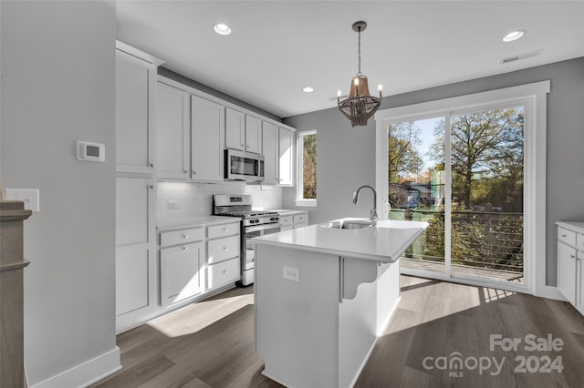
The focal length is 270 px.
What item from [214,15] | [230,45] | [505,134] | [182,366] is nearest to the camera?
[182,366]

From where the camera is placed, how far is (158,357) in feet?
6.31

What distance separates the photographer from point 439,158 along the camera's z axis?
3.67m

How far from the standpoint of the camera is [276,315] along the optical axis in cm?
168

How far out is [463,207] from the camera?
3.52 metres

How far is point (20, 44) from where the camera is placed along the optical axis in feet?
4.68

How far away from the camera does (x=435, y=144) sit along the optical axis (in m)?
3.71

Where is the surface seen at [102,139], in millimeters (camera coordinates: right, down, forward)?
(-1249, -358, 1770)

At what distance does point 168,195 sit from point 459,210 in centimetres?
369

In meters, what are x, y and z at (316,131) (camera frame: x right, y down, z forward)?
(0.42, -1.10, 4.70)

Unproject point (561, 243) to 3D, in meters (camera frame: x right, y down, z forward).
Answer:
(2.84, 0.52, 2.83)

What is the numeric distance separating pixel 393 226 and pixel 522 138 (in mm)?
2336

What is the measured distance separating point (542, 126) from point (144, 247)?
4294 millimetres

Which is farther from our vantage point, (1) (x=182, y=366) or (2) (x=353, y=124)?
(2) (x=353, y=124)

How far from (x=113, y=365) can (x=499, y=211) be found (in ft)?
13.7

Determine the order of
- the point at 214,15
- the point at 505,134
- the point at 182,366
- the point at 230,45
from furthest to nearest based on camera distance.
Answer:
the point at 505,134 > the point at 230,45 > the point at 214,15 > the point at 182,366

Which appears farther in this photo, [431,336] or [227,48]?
[227,48]

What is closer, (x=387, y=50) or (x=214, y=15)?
(x=214, y=15)

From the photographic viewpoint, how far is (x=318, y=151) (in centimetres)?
463

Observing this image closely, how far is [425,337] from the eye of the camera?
218 cm

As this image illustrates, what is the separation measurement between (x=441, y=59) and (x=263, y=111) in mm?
2716

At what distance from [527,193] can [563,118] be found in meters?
0.86

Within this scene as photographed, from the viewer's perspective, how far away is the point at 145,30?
2.34 meters
